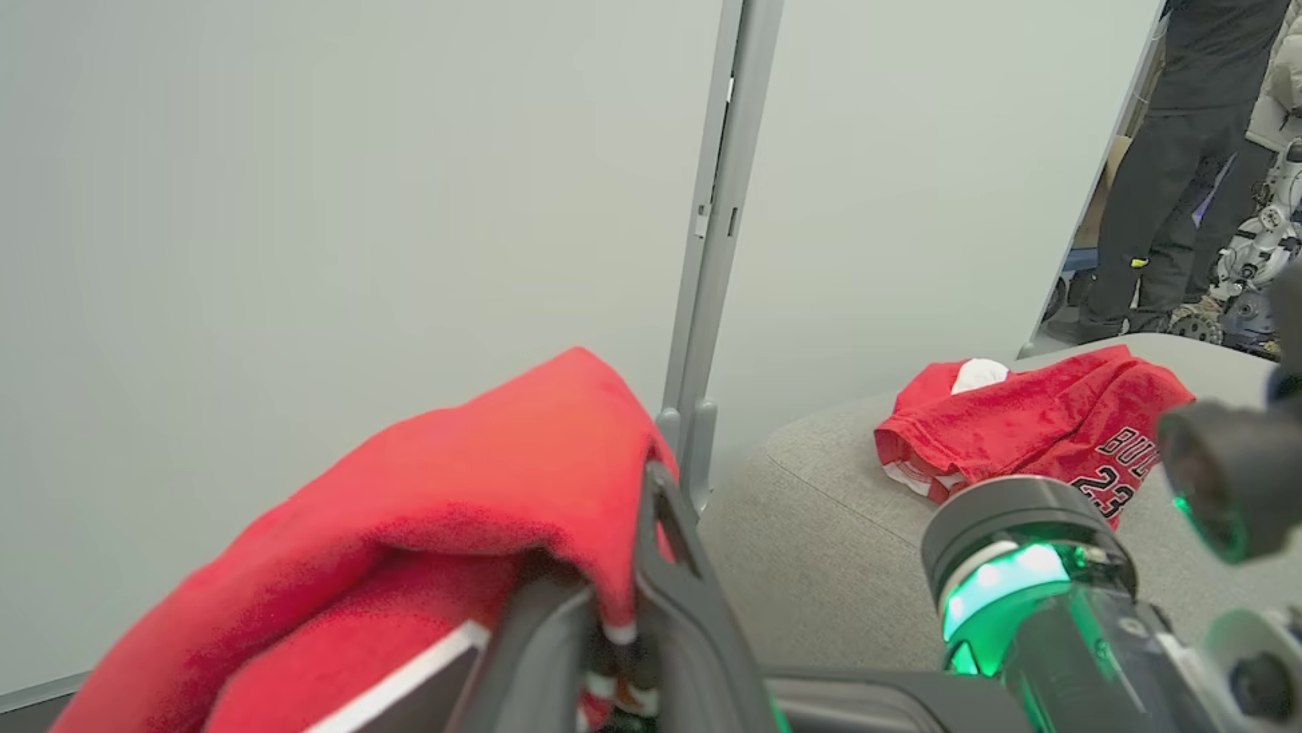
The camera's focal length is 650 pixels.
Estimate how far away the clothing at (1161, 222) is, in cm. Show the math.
Physical span ~ 31.2 cm
Endpoints: (1108, 202), (1195, 235)
Apparent span = sqrt((1195 - 1108)**2 + (235 - 202)**2) = 93 px
Distance from the camera = focal length * physical span / apparent span = 650 * 31.2 / 93 = 218.1 cm
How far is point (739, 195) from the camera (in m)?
0.780
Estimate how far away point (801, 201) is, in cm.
84.0
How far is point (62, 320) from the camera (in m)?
0.463
